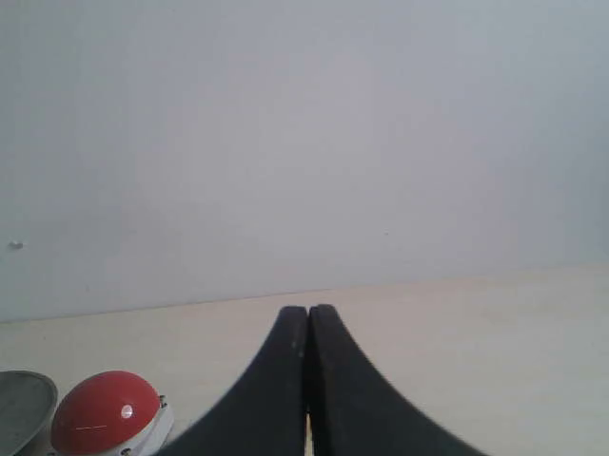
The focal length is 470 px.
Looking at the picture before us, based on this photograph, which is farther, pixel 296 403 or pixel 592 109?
pixel 592 109

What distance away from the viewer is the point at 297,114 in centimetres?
63.9

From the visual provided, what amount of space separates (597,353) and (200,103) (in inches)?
21.89

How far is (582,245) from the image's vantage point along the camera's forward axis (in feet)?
2.311

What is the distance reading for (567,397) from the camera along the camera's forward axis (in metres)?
0.446

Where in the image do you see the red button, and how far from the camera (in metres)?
(102, 411), 0.408 metres

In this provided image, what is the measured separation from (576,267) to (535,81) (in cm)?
29.2

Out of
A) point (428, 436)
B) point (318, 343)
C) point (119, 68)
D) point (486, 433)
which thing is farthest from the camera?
point (119, 68)

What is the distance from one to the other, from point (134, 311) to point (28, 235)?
19.0cm

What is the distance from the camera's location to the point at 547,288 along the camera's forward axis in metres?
0.663

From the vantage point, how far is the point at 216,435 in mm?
65

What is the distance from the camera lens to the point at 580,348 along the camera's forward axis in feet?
1.706

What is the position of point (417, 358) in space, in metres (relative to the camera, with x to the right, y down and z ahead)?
(0.129, 0.169, 0.532)

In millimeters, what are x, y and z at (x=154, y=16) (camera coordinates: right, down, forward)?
(-187, -243, 595)

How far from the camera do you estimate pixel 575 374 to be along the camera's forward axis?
1.563ft

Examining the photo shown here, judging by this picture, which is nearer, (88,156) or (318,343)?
(318,343)

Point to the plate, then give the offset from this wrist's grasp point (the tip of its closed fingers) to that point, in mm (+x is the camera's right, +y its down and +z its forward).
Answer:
(21,405), offset (-312, 183, 401)

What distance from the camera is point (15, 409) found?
51.6cm

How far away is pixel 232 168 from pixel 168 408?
12.78 inches
